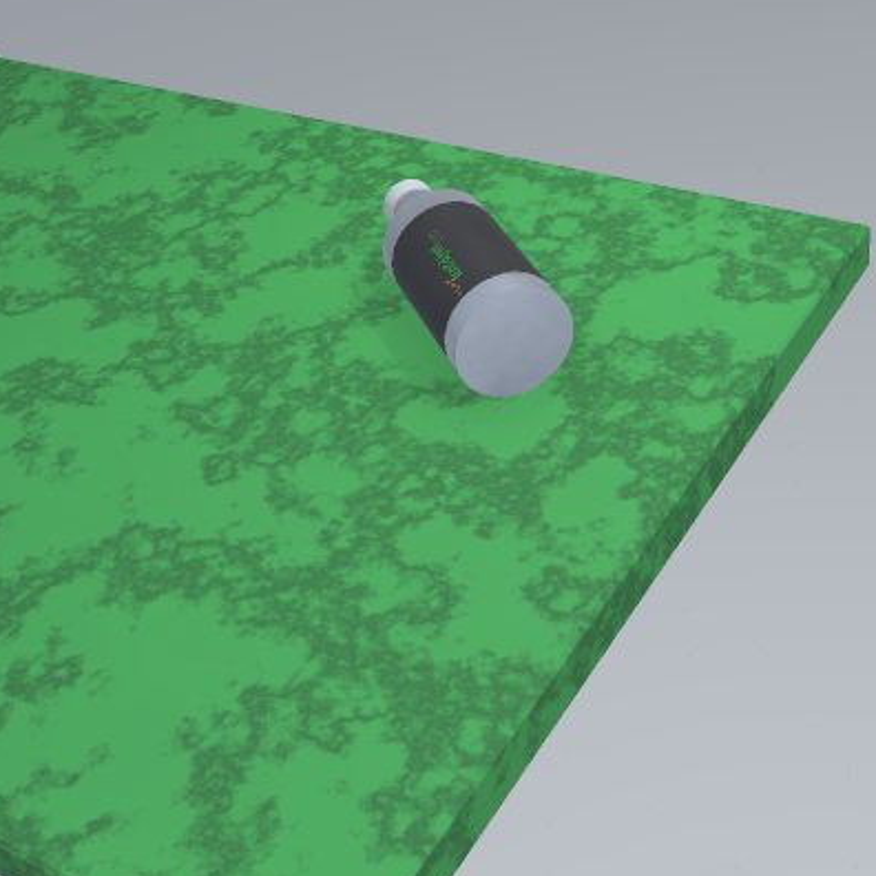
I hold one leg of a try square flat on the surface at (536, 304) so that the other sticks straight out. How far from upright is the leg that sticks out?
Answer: 90 degrees
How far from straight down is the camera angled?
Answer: 51 degrees
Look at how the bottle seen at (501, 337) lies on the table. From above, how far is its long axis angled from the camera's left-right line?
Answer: 70 degrees
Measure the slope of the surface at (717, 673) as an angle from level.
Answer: 0 degrees
